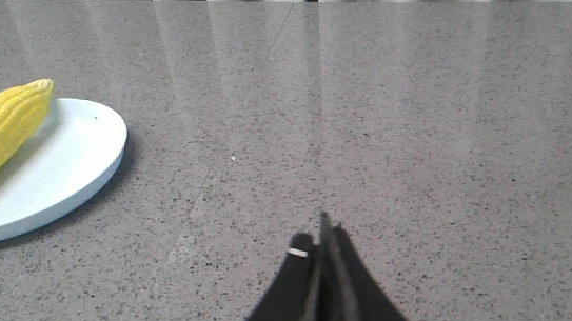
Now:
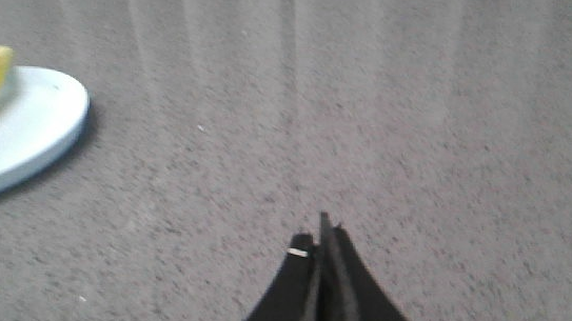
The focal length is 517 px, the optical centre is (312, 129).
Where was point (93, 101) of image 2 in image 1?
[130, 131]
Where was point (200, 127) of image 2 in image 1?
[233, 158]
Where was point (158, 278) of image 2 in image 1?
[199, 313]
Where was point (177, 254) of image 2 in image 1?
[216, 288]
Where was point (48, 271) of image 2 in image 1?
[97, 304]
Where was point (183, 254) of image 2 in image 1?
[222, 289]
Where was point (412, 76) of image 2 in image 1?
[437, 103]
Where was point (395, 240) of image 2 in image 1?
[425, 277]
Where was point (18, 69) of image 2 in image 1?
[60, 101]
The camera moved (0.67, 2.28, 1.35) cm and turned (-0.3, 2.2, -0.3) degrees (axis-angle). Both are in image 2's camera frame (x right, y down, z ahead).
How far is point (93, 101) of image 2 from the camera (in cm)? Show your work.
Match in image 1: (130, 131)
Lens distortion: small
Without the rotation = (130, 131) rotated by (0.3, -2.2, 0.3) degrees = (107, 127)
Shift in y = 127 - 101 = 26 px
Pixels from centre = 127 - 129 = -2 px
Depth = (focal length * move down - pixels from centre * move ahead) / shift = (517 * 2.28 - (-2) * 1.35) / 26 = (1178.76 - (-2.7)) / 26 = 1181.46 / 26 = 45.4 cm
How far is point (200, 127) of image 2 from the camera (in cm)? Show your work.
Match in image 1: (233, 158)
Lens distortion: small
Without the rotation = (233, 158) rotated by (0.3, -2.2, 0.3) degrees = (212, 155)
Shift in y = 155 - 127 = 28 px
Pixels from centre = 155 - 129 = 26 px
Depth = (focal length * move down - pixels from centre * move ahead) / shift = (517 * 2.28 - 26 * 1.35) / 28 = (1178.76 - 35.1) / 28 = 1143.66 / 28 = 40.8 cm
